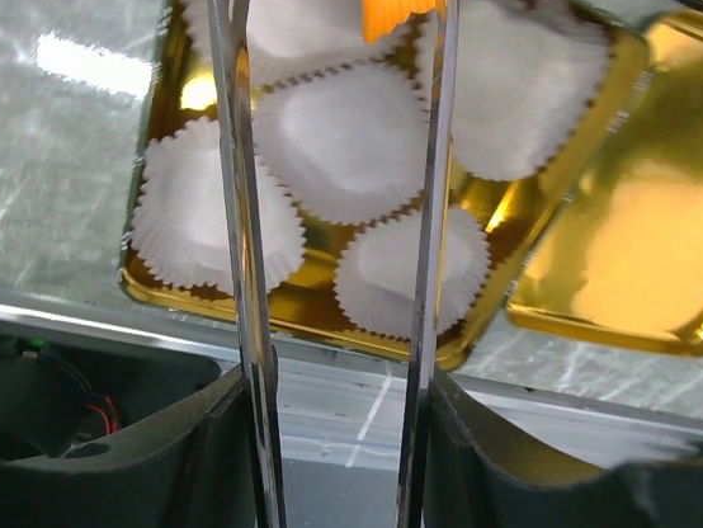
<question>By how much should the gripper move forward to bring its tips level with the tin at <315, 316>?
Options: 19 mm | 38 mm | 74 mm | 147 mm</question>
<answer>74 mm</answer>
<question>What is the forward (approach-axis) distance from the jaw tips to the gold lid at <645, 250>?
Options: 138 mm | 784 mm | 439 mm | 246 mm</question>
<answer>138 mm</answer>
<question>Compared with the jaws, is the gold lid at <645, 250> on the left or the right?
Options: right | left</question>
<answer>right</answer>
